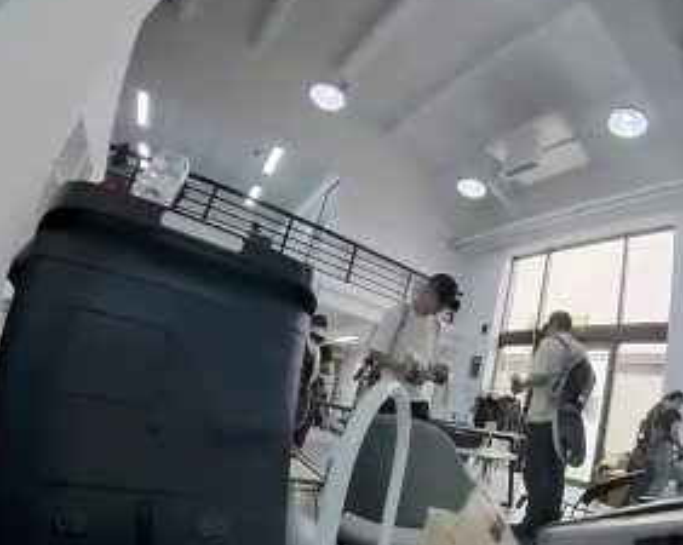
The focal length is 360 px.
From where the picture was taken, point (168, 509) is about 53 cm away.
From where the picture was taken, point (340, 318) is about 641 cm away.
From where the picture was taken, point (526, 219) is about 578 cm away.
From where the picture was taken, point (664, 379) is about 314 cm away.
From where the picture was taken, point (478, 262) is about 706 cm away.
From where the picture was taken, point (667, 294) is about 376 cm away.
